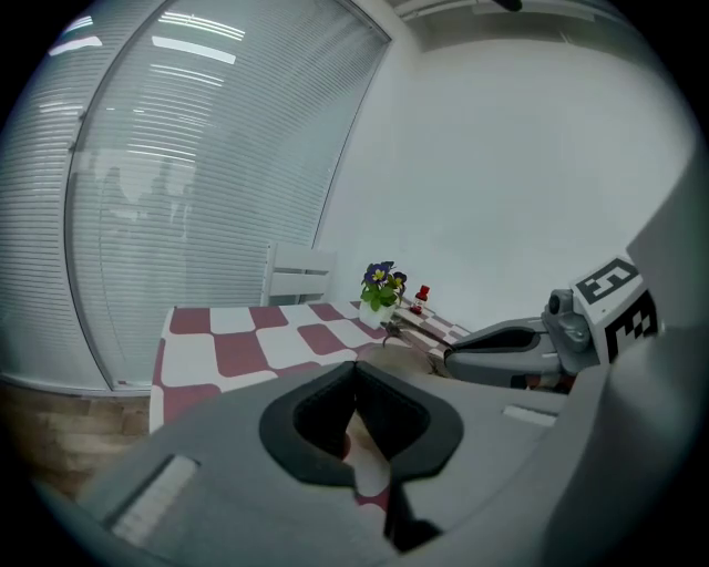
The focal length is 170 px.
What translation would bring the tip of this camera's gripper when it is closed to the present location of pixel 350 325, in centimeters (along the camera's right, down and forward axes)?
(-1.6, 4.5, 25.7)

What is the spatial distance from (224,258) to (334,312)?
0.521 meters

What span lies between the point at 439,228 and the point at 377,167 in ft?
1.718

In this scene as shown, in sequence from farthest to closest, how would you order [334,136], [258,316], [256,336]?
[334,136]
[258,316]
[256,336]

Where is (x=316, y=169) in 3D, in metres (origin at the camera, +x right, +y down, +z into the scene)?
(-0.172, -0.508, 0.667)

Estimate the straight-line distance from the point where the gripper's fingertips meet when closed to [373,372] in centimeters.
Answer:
2.1

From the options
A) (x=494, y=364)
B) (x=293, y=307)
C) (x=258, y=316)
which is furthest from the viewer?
(x=293, y=307)

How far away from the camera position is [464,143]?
546mm

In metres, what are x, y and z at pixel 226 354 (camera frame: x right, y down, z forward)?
(-0.168, 0.097, 0.178)

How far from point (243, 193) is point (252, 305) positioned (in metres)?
0.484

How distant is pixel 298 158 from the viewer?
0.596 metres

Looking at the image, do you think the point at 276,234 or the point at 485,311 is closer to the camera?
the point at 485,311

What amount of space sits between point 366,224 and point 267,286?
1.984ft

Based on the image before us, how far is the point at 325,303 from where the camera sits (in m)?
0.429

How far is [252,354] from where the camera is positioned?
0.197 meters

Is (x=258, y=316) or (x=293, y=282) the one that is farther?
(x=293, y=282)

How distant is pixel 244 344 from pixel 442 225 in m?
0.760

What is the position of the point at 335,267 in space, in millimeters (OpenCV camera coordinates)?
(-106, -78, 922)

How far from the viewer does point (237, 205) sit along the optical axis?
52.3 centimetres

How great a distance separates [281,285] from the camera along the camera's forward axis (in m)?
0.702

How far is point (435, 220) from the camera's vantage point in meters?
0.657

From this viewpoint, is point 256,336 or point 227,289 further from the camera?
point 227,289

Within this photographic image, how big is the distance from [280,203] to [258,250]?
0.222 meters

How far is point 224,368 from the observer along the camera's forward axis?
159 millimetres

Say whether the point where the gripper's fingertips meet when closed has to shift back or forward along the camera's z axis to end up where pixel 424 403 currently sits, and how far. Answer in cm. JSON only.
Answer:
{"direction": "back", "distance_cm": 5.3}

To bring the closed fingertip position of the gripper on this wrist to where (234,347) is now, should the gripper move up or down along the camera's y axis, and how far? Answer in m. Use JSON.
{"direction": "down", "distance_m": 0.039}

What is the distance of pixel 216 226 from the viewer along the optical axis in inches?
19.68
